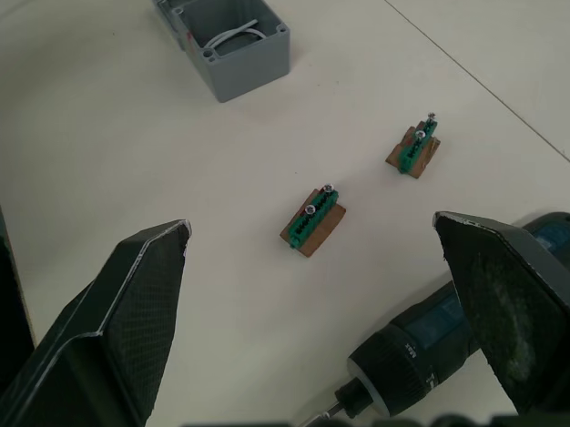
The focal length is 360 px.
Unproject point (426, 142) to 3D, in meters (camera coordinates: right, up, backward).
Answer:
(0.104, 0.052, -0.258)

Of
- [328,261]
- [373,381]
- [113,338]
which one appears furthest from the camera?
[328,261]

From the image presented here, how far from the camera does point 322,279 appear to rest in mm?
228

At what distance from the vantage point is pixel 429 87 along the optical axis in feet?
0.970

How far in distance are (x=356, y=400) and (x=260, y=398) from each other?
0.055m

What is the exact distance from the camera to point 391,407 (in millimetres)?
173

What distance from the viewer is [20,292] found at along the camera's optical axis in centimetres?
23.8

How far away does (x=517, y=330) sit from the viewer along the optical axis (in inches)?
2.69

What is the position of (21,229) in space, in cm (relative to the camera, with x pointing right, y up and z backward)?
(-19.0, -1.2, -25.3)

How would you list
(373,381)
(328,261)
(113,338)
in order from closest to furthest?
(113,338) < (373,381) < (328,261)

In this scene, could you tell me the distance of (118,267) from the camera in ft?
0.230

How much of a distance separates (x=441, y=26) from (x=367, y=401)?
331 mm

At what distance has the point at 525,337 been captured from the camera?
0.218 feet

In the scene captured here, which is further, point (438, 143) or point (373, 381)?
point (438, 143)

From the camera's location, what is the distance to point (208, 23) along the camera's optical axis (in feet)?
1.018

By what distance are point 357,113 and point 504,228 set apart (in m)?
0.226

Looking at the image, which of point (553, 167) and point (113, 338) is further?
point (553, 167)

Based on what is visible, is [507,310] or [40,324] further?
[40,324]

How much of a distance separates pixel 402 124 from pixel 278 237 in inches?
5.36

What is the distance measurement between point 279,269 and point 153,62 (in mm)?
229

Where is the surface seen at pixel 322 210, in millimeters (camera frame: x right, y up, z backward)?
(25, 2, -231)

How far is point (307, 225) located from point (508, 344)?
0.161 metres

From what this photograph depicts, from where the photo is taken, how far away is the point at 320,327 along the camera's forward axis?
0.216 meters
